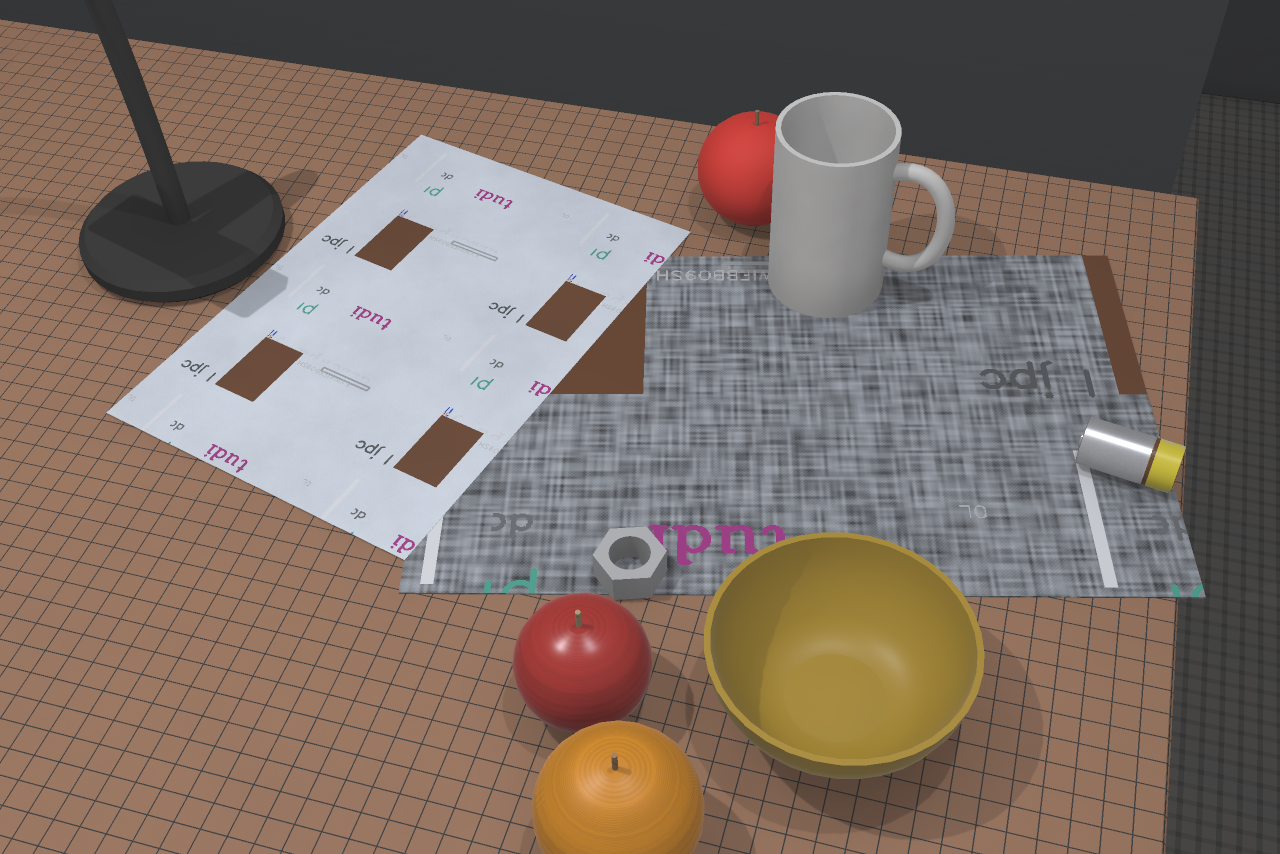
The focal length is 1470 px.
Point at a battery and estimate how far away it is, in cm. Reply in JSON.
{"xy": [1130, 454], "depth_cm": 75.9}
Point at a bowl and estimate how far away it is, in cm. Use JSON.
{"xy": [843, 654], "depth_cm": 70.4}
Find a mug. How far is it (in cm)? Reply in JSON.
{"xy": [842, 204], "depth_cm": 80.4}
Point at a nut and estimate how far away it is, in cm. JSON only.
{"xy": [630, 547], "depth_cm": 74.4}
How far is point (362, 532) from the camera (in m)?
0.765
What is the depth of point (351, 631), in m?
0.725
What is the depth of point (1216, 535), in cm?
191.3
